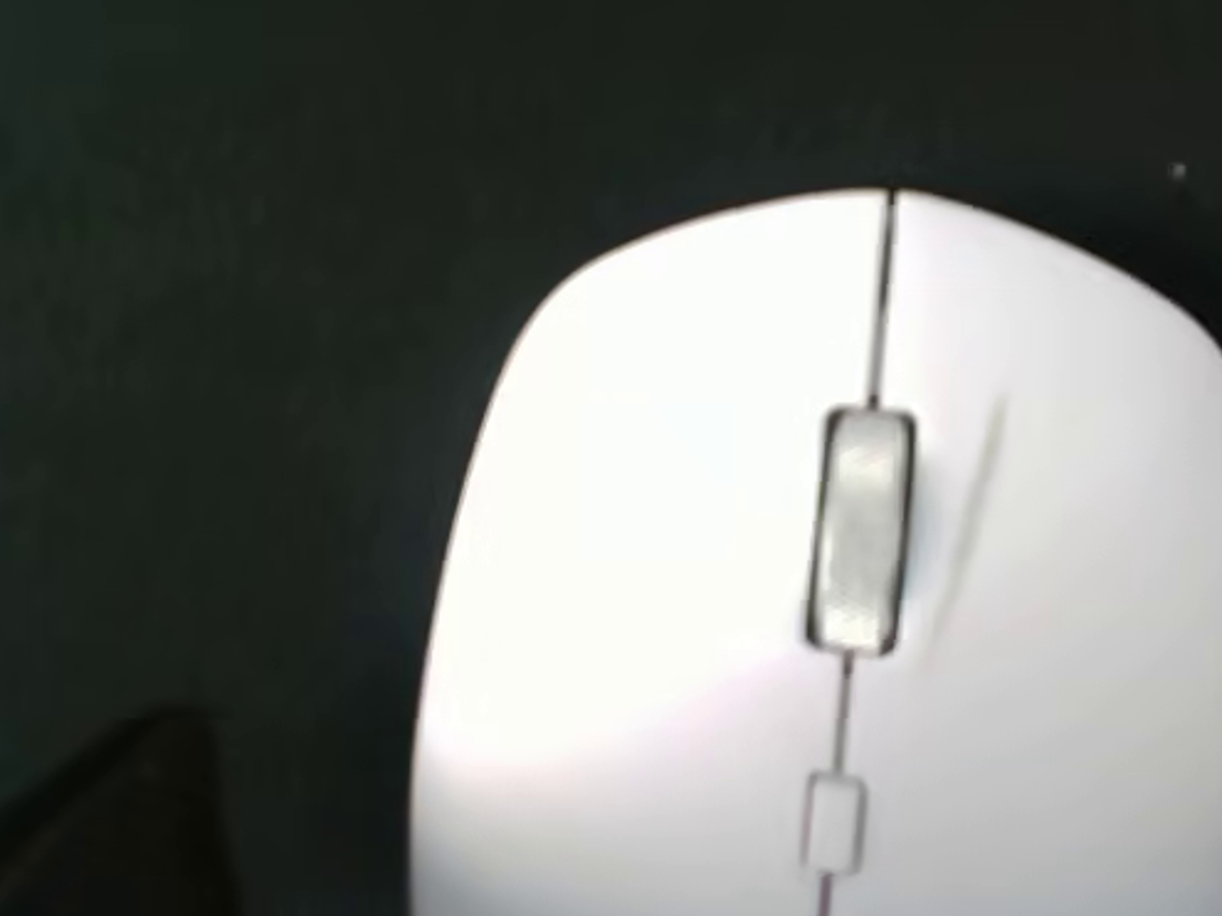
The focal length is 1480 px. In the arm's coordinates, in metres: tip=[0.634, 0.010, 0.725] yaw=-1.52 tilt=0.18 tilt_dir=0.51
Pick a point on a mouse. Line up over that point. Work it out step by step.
Mouse: pixel (931, 586)
Going straight down, the gripper lands at: (787, 754)
Offset right in the image ~ 0.011 m
Offset up in the image ~ 0.015 m
Image right, in the arm's axes = (cos(yaw), sin(yaw)) = (cos(-1.52), sin(-1.52)) = (0.051, -0.999)
Image up, in the arm's axes = (-sin(yaw), cos(yaw)) = (0.999, 0.051)
Move = offset right * image right + offset up * image up = 0.011 * (0.051, -0.999) + 0.015 * (0.999, 0.051) = (0.016, -0.010) m
Goal = tip + move = (0.634, 0.010) + (0.016, -0.010) = (0.650, 0.000) m
Distance to move = sqrt(0.016**2 + (-0.010)**2) = 0.019 m
Already lined up (within 0.02 m)? 0.019 < 0.02, so yes
